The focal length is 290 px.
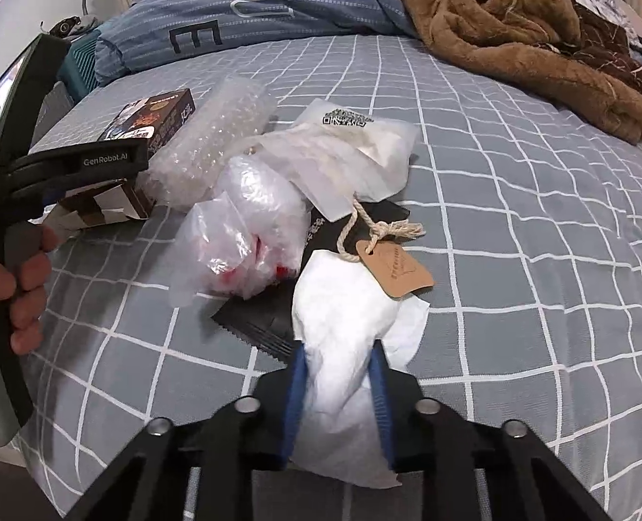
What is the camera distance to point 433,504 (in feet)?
0.130

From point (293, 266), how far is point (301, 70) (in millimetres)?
395

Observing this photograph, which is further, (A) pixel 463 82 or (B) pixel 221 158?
(A) pixel 463 82

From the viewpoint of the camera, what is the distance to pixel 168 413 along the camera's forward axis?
112 mm

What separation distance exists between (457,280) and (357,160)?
0.083 m

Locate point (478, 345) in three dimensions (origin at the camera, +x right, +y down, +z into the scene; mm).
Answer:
(74, 40, 120)

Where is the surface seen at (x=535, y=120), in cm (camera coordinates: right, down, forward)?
(26.5, -18.4, 26.7)

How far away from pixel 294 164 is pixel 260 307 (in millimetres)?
71

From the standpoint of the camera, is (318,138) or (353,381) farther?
(318,138)

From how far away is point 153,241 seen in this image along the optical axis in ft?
0.615

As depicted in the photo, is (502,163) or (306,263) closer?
(306,263)

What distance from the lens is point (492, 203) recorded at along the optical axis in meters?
0.178

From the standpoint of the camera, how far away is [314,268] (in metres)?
0.142

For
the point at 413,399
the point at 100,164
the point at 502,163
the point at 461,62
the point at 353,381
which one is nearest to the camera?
the point at 413,399

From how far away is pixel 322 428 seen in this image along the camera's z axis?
0.305 feet

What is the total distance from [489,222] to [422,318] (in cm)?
8.8

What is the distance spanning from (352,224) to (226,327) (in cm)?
8.0

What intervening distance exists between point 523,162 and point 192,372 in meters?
0.294

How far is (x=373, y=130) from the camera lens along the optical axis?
0.546 ft

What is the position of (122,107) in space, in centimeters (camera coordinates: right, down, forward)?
(-40.4, -31.5, 43.7)

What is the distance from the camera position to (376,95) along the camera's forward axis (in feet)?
0.976

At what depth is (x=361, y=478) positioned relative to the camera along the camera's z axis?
86 millimetres

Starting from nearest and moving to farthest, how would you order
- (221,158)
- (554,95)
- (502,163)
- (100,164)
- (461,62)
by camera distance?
(100,164) → (221,158) → (502,163) → (554,95) → (461,62)
